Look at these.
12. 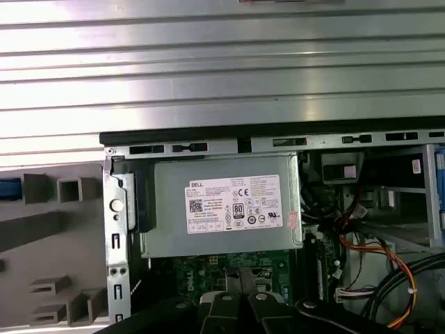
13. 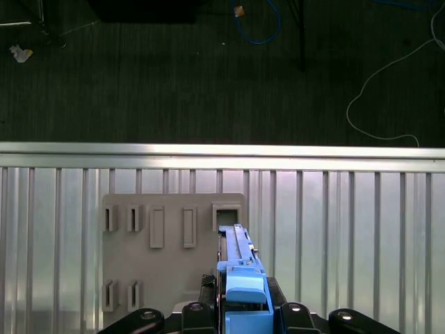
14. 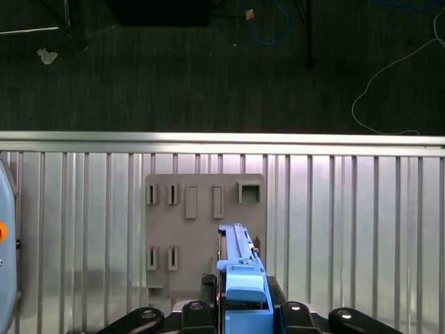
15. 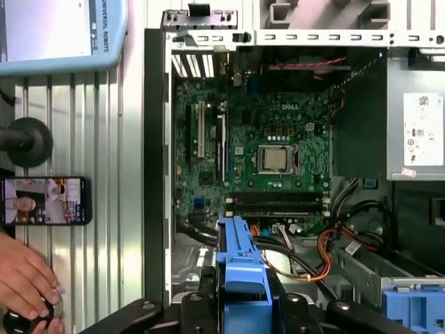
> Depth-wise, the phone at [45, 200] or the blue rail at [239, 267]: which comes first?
blue rail
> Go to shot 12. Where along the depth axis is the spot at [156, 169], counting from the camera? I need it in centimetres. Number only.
22.0
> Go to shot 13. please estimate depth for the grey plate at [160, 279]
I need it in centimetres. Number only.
39.4
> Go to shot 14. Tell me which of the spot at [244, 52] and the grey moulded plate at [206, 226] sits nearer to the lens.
grey moulded plate at [206, 226]
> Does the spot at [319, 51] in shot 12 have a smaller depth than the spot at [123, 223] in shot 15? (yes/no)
Yes
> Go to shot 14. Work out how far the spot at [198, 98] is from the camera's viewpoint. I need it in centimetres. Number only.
131.2
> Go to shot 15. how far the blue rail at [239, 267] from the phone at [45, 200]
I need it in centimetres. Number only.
42.9
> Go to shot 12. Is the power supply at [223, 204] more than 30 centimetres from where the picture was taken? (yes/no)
No
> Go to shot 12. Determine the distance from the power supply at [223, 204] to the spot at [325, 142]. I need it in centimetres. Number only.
9.5
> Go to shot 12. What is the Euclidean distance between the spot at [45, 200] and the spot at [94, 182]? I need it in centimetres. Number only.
7.2
